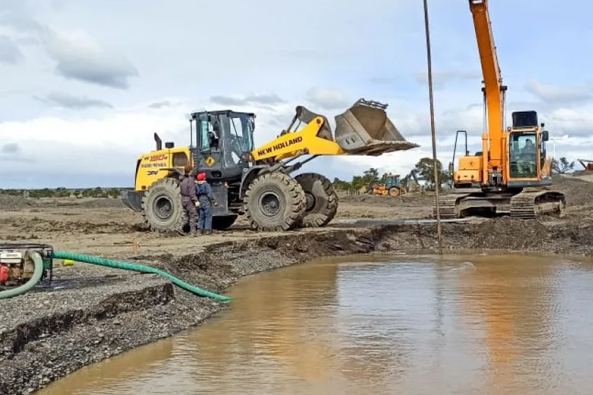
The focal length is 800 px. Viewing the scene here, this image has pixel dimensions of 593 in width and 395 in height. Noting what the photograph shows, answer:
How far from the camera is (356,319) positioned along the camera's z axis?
8726 millimetres

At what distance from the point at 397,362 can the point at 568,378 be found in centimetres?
135

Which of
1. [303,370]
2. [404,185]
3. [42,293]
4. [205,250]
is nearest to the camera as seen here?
[303,370]

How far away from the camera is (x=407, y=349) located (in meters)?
7.22

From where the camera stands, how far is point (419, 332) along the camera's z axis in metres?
7.98

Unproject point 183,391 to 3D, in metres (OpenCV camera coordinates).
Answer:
(-0.83, 1.43, 5.98)

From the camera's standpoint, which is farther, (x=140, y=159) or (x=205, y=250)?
(x=140, y=159)

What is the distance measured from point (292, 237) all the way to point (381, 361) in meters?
8.18

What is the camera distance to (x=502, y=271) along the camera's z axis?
13.0 m

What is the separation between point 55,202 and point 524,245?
2607 centimetres

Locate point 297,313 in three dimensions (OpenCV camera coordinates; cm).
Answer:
(2, 131, 917)

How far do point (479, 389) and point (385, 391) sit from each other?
695 millimetres

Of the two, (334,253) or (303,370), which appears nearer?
(303,370)

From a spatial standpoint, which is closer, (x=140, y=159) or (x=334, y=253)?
(x=334, y=253)

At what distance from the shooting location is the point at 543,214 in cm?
1805

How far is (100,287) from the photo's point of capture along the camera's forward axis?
8445mm

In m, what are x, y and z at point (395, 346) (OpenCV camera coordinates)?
(0.90, 1.36, 7.36)

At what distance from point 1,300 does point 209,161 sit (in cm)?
981

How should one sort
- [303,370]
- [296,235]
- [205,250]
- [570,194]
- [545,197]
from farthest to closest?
[570,194] → [545,197] → [296,235] → [205,250] → [303,370]

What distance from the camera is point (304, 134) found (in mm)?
16457

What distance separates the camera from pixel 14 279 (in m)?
8.02

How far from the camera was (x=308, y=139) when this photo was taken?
16432 millimetres

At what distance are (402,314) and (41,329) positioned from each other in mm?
4097
